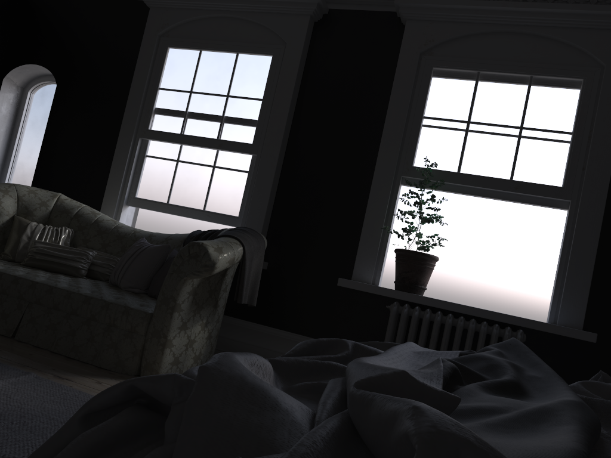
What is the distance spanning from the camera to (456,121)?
180 inches

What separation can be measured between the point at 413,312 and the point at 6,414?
2.88 m

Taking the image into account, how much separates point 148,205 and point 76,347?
7.24ft

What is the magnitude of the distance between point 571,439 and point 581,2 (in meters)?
4.73

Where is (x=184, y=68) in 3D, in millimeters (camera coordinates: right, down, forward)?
(-1263, -1783, 5504)

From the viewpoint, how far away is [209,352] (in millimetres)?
3950

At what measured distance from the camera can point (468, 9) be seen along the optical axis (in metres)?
4.55

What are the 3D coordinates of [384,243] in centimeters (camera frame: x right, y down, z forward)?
(69, 3, 460)

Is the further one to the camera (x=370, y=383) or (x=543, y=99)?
(x=543, y=99)

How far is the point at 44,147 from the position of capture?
604 cm

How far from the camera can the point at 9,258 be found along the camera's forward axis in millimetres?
4428

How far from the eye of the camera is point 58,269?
432 centimetres

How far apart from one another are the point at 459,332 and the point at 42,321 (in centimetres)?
305

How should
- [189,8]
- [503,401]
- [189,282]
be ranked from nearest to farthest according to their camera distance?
[503,401] < [189,282] < [189,8]

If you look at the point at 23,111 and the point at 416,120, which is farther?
the point at 23,111

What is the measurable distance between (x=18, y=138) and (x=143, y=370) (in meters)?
4.61

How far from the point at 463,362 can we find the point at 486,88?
3638 millimetres

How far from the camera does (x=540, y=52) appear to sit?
14.5 ft

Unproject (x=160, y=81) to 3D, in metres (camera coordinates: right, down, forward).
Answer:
(-1.52, -1.66, 5.56)

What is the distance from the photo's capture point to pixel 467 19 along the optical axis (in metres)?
4.57

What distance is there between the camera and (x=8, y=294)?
384 cm

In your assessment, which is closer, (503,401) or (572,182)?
(503,401)

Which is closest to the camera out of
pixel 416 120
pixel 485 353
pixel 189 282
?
pixel 485 353
